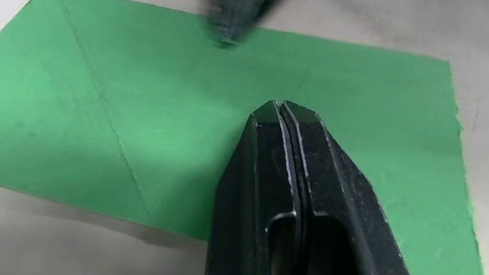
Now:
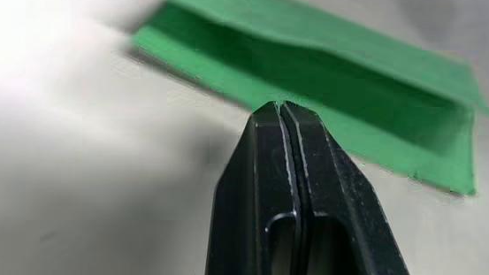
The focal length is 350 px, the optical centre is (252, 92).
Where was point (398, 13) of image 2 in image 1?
out of view
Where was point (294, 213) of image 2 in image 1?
on the gripper
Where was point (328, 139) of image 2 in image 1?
on the gripper
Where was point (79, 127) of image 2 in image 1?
out of view
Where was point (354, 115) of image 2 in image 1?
hidden
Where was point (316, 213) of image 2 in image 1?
on the gripper
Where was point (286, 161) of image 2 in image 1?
on the gripper
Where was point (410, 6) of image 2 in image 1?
out of view
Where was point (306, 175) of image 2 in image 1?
on the gripper
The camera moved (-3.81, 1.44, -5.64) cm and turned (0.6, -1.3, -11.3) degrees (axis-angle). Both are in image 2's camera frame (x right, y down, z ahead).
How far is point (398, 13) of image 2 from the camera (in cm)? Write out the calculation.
Same point in image 1: out of view, so can't triangulate
Depth ≈ 20.3 cm
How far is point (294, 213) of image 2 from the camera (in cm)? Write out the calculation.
Same point in image 1: it moves with the camera, so can't triangulate
Depth ≈ 5.8 cm
